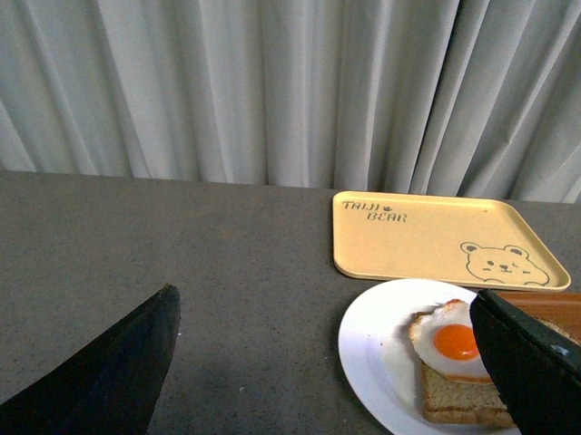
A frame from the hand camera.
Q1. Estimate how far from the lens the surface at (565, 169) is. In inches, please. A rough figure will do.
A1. 25

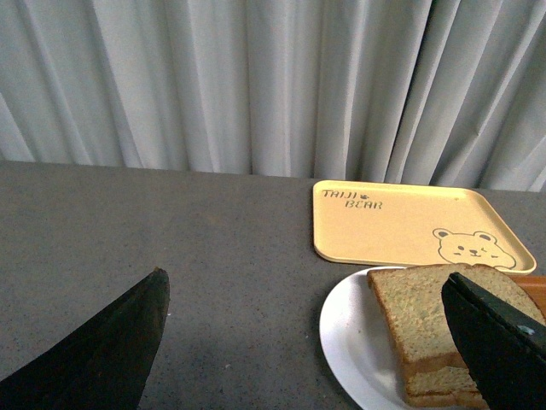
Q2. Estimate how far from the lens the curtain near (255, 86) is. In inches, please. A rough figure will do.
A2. 24

